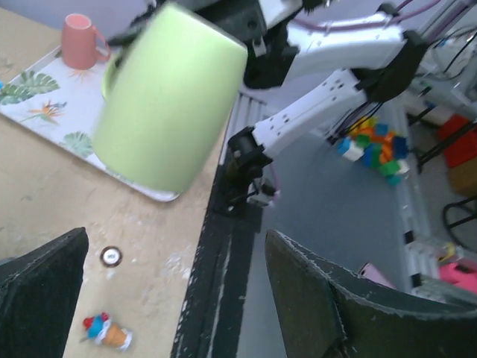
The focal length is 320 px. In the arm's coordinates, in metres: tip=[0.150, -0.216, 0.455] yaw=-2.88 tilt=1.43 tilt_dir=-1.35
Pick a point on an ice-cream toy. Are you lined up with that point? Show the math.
Ice-cream toy: pixel (109, 335)
Where the gripper would land if lowered vertically: (114, 343)
Gap right in the picture ≈ -0.009 m
Gap up in the picture ≈ 0.011 m
Picture right, in the arm's axes = (cos(yaw), sin(yaw)) = (cos(-2.88), sin(-2.88)) = (-0.966, -0.259)
Picture up, in the arm's axes = (-sin(yaw), cos(yaw)) = (0.259, -0.966)
Move = gap right * picture right + gap up * picture up = -0.009 * (-0.966, -0.259) + 0.011 * (0.259, -0.966) = (0.012, -0.008) m
Goal = tip + move = (0.150, -0.216) + (0.012, -0.008) = (0.162, -0.224) m
Length of the move = sqrt(0.012^2 + (-0.008)^2) = 0.014 m
Lined up (within 0.02 m)? 0.014 < 0.02, so yes
